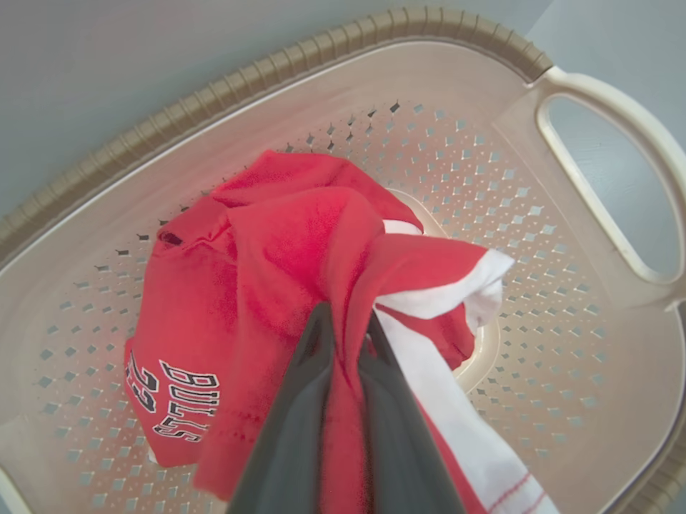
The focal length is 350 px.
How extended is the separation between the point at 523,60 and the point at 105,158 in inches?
6.54

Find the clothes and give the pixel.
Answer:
[282,250]

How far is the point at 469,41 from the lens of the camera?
14.8cm

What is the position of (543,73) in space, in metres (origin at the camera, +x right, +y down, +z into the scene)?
(0.081, -0.075, 0.144)

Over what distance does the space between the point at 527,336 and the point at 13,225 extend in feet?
0.87

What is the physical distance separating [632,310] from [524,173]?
0.08 m

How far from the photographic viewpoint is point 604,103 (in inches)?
5.14

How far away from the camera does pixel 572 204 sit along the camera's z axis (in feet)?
0.55

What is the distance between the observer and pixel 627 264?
0.517ft

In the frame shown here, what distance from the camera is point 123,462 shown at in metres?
0.17

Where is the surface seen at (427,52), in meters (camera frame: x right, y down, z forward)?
(0.036, -0.088, 0.154)

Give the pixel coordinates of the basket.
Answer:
(59, 258)

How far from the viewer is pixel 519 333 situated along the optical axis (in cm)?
22.8

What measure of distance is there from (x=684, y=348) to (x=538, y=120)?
0.11 metres

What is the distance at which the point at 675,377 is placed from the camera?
14.0 centimetres

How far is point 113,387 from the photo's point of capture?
0.18 metres
